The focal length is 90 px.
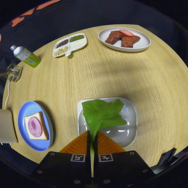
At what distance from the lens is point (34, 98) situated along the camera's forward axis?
0.278 metres

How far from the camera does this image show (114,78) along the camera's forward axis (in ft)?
0.724

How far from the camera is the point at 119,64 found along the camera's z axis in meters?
0.229

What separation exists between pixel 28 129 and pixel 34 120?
6.7 centimetres

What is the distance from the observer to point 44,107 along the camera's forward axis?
0.827ft

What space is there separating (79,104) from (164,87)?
0.787ft

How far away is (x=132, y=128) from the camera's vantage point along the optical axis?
0.166 meters

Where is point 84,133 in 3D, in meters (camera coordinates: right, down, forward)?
(-0.016, 0.074, 0.123)

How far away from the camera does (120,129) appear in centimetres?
17.4

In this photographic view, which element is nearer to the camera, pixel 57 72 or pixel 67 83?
pixel 67 83

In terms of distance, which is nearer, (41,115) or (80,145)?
(80,145)

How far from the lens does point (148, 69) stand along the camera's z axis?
0.664 ft

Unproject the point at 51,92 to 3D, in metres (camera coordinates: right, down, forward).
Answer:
(-0.143, -0.006, 0.262)

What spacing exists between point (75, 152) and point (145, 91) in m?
0.208

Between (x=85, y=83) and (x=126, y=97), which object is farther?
(x=85, y=83)

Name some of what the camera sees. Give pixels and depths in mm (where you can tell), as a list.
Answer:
- bread (36, 126): 212 mm
- leafy greens (103, 113)

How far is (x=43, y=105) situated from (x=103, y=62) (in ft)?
0.836

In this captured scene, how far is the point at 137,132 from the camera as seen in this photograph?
160 millimetres
